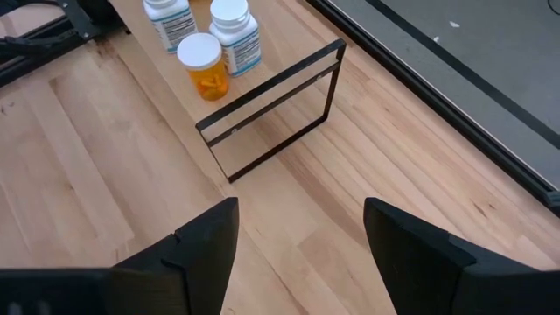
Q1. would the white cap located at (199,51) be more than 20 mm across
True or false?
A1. True.

